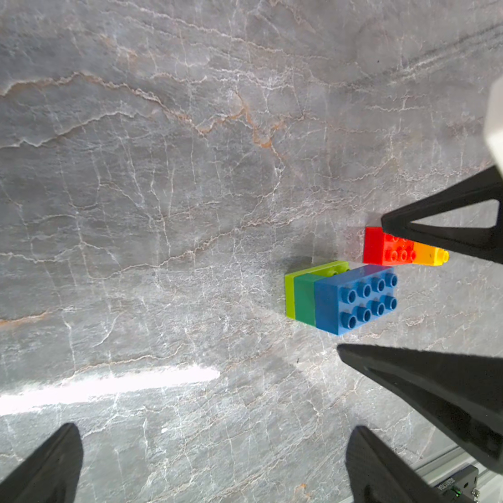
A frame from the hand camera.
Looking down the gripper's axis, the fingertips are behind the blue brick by four inches.
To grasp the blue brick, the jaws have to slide right.
